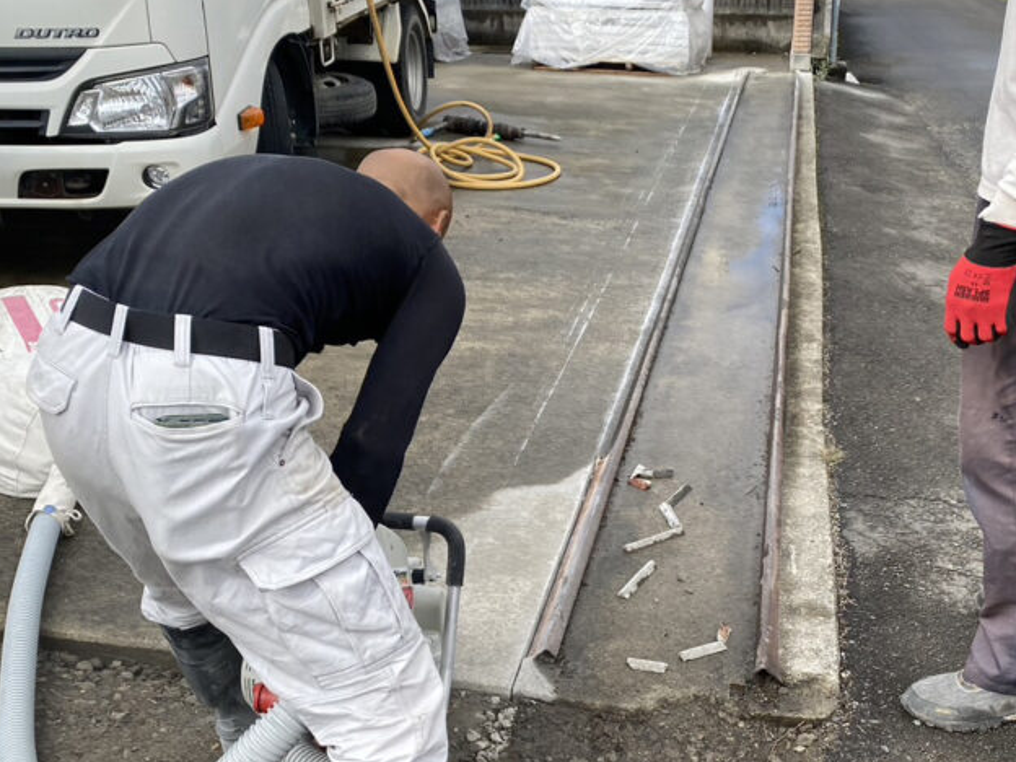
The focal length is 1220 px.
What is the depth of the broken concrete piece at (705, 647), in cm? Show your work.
Opposite edges: (680, 661), (731, 630)
Physical span ≈ 15.9 cm
Apparent span = √((731 − 680)² + (661 − 630)²) = 60 px
Distance from the camera = focal length × physical span / apparent span = 1220 × 15.9 / 60 = 323.3 cm
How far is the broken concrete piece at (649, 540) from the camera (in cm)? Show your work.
Opposite edges: (623, 550), (681, 530)
Physical span ≈ 19.1 cm
Apparent span = √((681 − 623)² + (550 − 530)²) = 61 px
Distance from the camera = focal length × physical span / apparent span = 1220 × 19.1 / 61 = 382.0 cm
